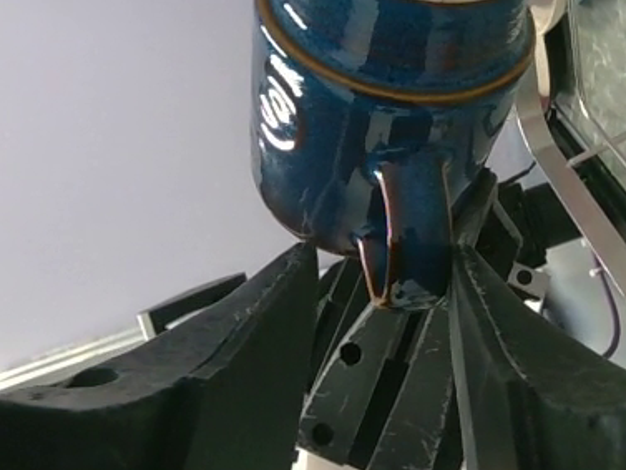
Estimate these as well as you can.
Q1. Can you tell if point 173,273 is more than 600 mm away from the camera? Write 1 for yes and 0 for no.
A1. 1

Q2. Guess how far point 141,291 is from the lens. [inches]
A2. around 39.6 in

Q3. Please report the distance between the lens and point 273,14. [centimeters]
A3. around 13.4 cm

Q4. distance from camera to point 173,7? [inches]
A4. around 28.7 in

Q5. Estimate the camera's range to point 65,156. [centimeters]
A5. around 84.0 cm

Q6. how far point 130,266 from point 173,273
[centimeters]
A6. around 6.0 cm

